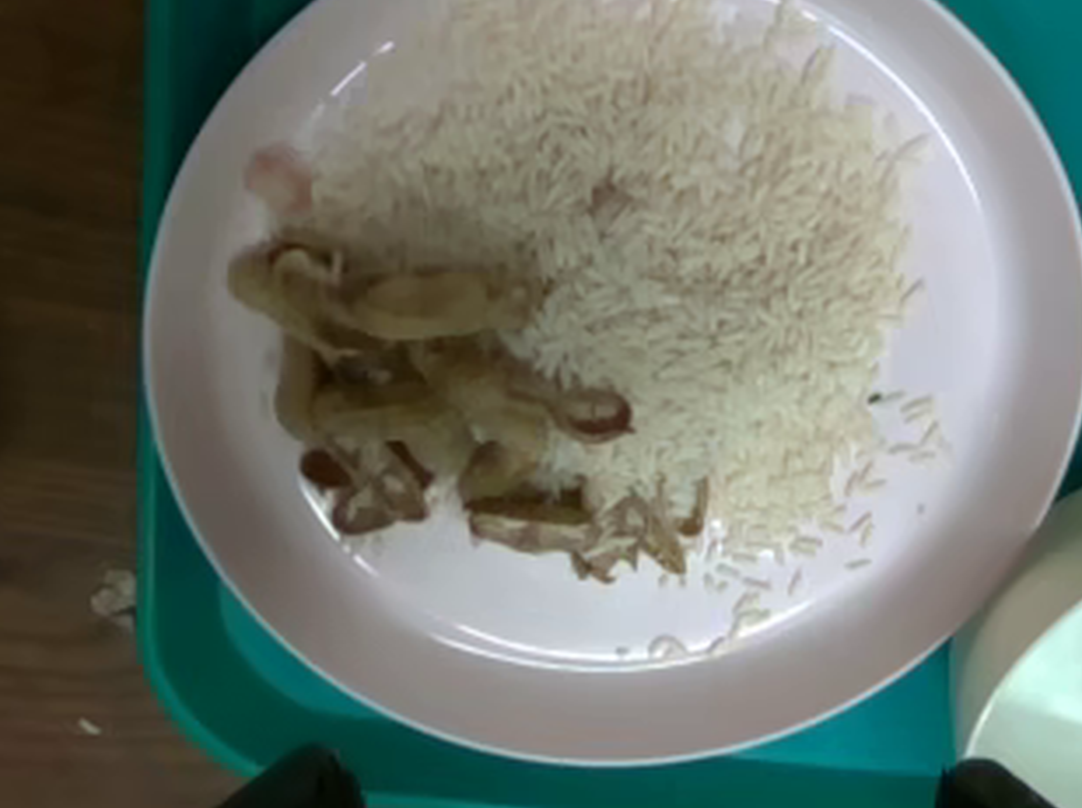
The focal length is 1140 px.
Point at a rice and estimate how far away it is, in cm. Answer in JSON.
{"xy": [597, 141], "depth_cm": 21.2}
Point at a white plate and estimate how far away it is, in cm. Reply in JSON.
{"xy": [502, 655], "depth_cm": 26.6}
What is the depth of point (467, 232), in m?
0.215
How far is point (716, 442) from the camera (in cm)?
23.6
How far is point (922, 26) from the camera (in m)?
0.200
